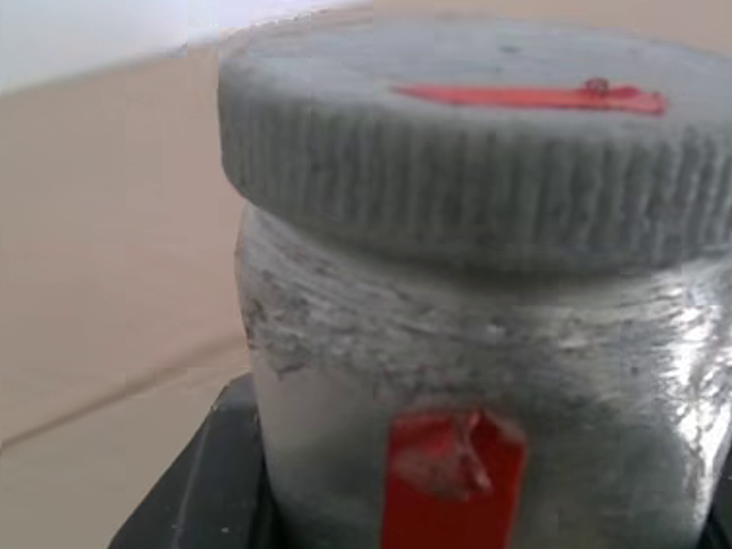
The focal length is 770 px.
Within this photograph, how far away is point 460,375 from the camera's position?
54 millimetres

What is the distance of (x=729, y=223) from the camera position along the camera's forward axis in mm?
54

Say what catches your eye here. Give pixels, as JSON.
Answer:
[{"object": "grey lid", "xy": [518, 132]}]

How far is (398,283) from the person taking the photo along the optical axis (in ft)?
0.177

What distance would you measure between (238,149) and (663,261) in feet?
0.105

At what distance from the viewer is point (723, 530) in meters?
0.062

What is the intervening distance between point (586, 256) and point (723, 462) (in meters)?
0.028

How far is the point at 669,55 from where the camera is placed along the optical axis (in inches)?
2.77

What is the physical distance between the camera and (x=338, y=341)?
5.6 cm

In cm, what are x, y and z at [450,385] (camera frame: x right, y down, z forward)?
(0.6, 0.8, 5.4)

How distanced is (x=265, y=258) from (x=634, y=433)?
0.031 m

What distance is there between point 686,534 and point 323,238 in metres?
0.039

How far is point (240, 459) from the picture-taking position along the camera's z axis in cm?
6.9

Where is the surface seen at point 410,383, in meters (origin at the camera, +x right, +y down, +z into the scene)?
(0.003, 0.008, 0.055)

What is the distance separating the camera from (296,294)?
0.189 ft
